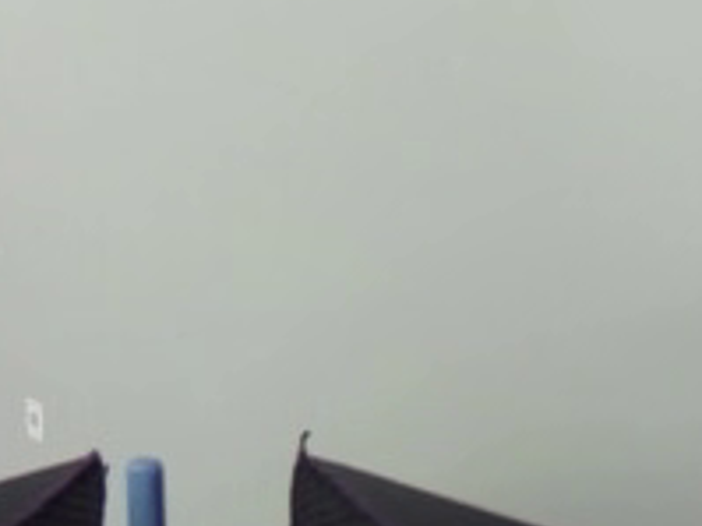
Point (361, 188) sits 213 millimetres from the camera.
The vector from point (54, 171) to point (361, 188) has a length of 158 millimetres.
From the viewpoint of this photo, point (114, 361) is 290 millimetres away.
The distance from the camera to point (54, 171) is 310 millimetres.
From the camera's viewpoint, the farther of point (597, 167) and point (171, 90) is point (171, 90).
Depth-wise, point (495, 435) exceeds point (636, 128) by 25 millimetres.
